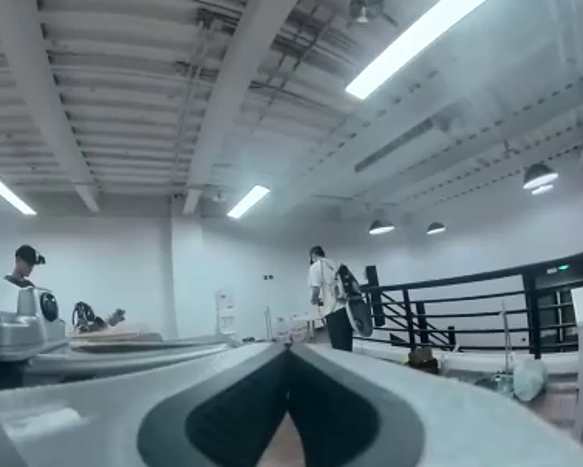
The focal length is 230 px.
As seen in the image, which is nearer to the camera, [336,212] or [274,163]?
[274,163]

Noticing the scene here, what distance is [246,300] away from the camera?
14.122 ft

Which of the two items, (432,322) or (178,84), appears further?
(432,322)

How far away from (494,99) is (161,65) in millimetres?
3501

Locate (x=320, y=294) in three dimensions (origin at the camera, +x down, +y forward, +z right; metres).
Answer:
(0.710, 2.653, 0.340)

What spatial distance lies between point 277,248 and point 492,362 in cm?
406.6

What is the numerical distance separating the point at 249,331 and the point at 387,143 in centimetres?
386.3

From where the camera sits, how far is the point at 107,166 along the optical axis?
2.708 meters

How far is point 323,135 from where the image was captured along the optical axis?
9.562 feet

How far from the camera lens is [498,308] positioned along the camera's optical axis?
484.9cm

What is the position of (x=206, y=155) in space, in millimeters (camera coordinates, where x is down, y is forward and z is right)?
(-840, 2357, -916)

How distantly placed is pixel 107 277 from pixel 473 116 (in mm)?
5764

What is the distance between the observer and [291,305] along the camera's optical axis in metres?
4.767

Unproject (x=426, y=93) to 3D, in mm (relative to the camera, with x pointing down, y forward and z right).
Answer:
(-1465, 2031, 1415)

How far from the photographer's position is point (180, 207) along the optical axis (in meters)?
3.959

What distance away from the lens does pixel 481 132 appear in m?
2.978

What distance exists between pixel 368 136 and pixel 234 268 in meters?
3.222

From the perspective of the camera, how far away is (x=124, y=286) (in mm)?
3356

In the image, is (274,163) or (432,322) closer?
(274,163)

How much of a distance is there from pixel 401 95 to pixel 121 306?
16.294 feet

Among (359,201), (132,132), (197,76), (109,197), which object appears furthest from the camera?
(359,201)

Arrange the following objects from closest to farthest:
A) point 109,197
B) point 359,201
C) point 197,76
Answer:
1. point 197,76
2. point 109,197
3. point 359,201

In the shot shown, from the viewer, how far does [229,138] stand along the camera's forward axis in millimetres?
2688
